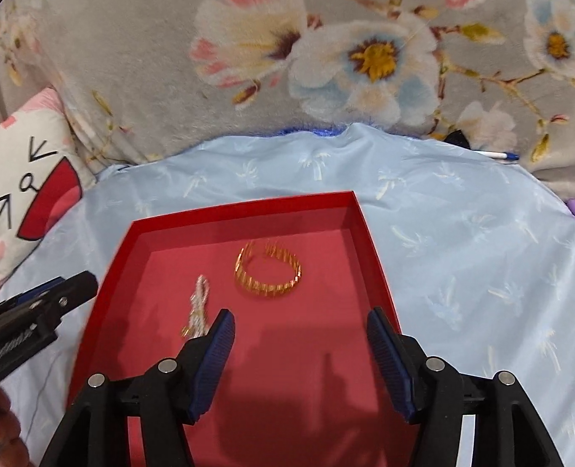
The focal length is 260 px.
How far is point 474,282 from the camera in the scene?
0.656 ft

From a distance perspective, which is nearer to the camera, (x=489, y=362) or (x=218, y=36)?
(x=489, y=362)

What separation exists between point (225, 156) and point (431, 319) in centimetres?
33.8

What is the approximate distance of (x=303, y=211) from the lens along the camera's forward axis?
0.835 ft

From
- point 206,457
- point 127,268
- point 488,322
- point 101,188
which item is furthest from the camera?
point 101,188

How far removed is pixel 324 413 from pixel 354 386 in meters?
0.029

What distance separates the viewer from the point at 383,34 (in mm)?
248

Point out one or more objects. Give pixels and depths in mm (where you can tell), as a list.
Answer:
- gold bangle (268, 273)
- red tray (358, 219): 225 mm

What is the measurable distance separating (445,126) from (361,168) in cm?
19.6

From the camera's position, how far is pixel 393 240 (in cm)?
24.8

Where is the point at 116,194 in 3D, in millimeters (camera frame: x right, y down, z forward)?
(-297, -72, 380)

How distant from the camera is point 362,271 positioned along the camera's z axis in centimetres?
22.7

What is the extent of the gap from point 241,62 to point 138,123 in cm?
23.3

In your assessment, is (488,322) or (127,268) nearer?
(488,322)

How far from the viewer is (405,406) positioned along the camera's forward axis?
61 millimetres

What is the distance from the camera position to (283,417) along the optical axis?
5.79 inches

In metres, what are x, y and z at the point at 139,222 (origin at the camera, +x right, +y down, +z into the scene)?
(-0.164, -0.014, 0.256)

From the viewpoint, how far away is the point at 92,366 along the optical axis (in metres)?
0.151
